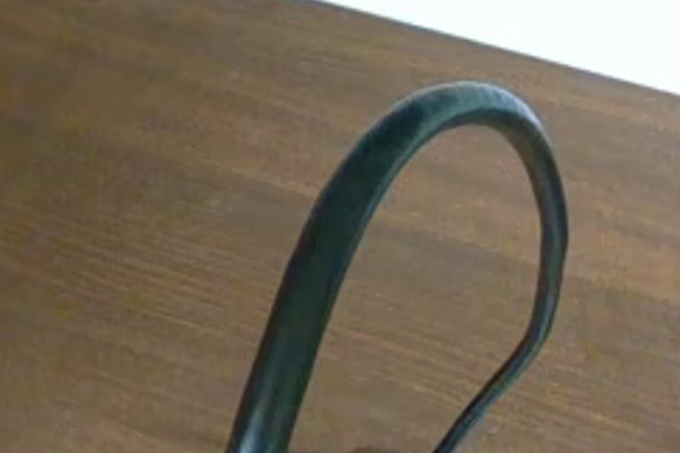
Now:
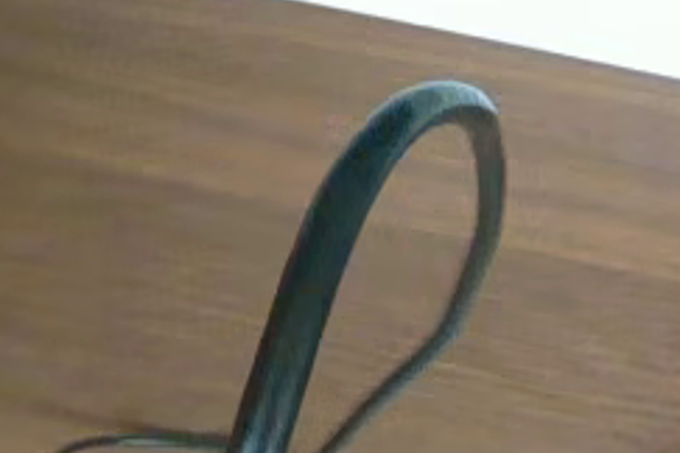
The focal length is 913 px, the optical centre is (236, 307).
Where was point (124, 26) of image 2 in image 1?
[298, 53]
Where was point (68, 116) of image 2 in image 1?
[237, 135]
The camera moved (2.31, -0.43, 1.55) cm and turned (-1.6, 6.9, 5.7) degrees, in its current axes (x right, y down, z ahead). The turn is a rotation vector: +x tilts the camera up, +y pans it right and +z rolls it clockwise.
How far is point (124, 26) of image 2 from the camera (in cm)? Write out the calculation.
In image 1: (298, 53)
Lens distortion: small
Corrected for the turn = (298, 53) rotated by (1.6, -6.9, -5.7) degrees = (161, 26)
Parallax in x = 161 - 124 = 37 px
Pixels from centre = 161 - 236 = -75 px
Depth = (focal length × move right - pixels from centre × move ahead) / parallax = (913 × 2.31 - (-75) × 1.55) / 37 = (2109.03 - (-116.25)) / 37 = 2225.28 / 37 = 60.1 cm
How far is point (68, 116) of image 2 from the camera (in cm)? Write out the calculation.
In image 1: (237, 135)
Lens distortion: small
Corrected for the turn = (237, 135) rotated by (1.6, -6.9, -5.7) degrees = (108, 113)
Parallax in x = 108 - 68 = 40 px
Pixels from centre = 108 - 236 = -128 px
Depth = (focal length × move right - pixels from centre × move ahead) / parallax = (913 × 2.31 - (-128) × 1.55) / 40 = (2109.03 - (-198.4)) / 40 = 2307.43 / 40 = 57.7 cm
